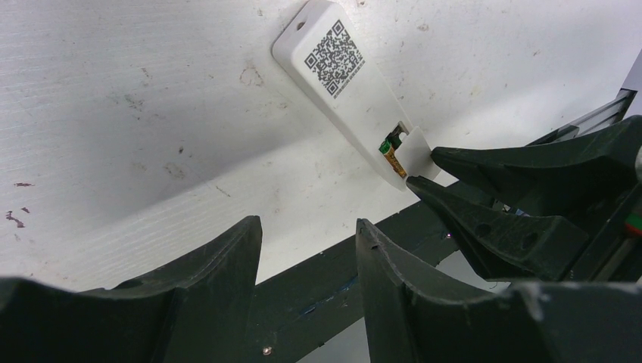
From the viewpoint of this photo, the QR label is 16 centimeters away.
